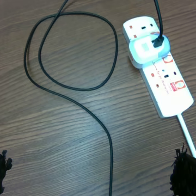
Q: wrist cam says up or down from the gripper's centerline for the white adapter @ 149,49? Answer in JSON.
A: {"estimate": "up"}
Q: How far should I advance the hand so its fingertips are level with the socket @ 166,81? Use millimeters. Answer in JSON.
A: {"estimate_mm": 236}
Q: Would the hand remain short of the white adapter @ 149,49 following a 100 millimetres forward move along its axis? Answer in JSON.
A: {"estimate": true}
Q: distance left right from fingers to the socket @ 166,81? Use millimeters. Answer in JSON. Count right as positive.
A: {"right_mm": 137}
